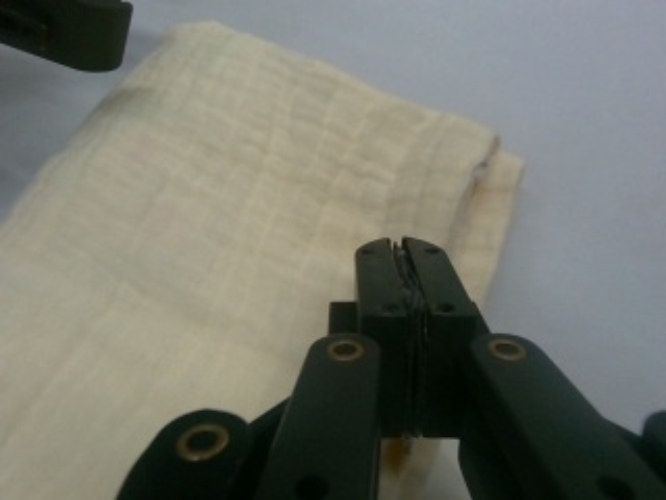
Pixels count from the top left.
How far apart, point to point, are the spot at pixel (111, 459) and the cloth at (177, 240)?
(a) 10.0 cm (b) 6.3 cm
b
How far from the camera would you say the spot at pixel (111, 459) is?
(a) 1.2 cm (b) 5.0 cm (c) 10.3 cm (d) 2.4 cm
c
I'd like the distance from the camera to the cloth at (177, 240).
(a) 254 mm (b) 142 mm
b
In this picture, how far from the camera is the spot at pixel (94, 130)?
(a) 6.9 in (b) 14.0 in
a
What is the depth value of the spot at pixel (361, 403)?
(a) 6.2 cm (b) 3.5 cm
a
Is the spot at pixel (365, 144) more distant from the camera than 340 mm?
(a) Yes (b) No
b
